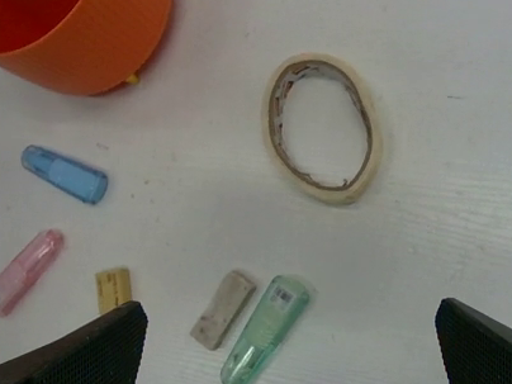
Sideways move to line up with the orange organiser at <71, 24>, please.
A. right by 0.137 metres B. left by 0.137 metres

B

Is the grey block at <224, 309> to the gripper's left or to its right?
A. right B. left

B

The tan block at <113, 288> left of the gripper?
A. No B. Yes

B

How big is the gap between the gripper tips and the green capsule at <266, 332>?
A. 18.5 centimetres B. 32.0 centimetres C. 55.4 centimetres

A

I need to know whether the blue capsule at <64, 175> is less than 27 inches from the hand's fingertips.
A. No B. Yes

B

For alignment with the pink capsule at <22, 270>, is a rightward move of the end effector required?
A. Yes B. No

B

